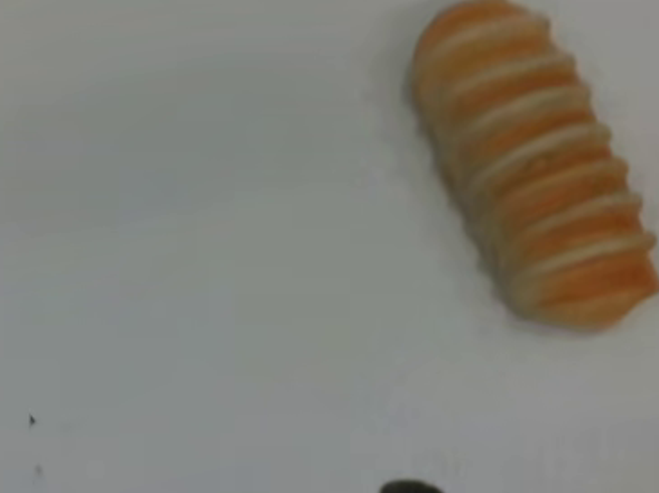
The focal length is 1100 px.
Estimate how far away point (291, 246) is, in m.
0.469
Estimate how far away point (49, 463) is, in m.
0.450
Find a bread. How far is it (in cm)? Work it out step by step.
Location: (533, 174)
Edge pixels: (454, 6), (610, 325)
Span in pixels = sqrt((610 - 454)^2 + (325 - 6)^2) = 355 px
Actual span: about 14.5 cm
Distance from the camera = focal length * actual span / span in pixels = 1100 * 14.5 / 355 = 44.9 cm
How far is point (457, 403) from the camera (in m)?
0.448
